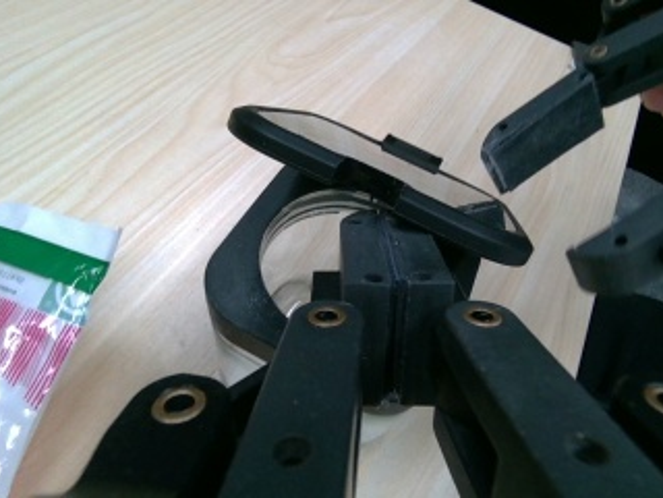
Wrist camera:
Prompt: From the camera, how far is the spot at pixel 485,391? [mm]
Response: Depth: 59 mm.

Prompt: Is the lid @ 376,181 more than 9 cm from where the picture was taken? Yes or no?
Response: Yes

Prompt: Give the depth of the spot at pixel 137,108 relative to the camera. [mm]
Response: 279 mm from the camera.

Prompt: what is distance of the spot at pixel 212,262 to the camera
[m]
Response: Roughly 0.124 m from the viewpoint.

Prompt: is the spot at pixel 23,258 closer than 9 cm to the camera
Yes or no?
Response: No

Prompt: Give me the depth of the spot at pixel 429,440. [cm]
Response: The camera is 19.3 cm from the spot at pixel 429,440.

